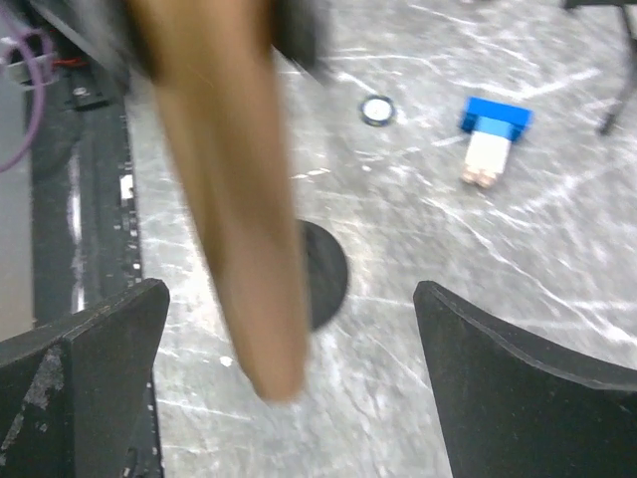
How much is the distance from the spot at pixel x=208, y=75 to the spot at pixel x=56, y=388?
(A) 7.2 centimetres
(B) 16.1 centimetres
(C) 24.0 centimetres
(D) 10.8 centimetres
(A)

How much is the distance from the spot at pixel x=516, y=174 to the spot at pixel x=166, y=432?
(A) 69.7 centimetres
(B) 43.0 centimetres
(B)

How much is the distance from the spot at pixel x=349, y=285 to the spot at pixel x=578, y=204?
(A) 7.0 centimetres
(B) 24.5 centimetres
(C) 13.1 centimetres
(B)

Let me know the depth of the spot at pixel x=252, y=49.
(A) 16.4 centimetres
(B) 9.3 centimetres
(B)

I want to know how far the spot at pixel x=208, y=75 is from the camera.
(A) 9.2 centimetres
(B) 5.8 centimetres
(A)

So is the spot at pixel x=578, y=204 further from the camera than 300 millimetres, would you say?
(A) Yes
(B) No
(A)

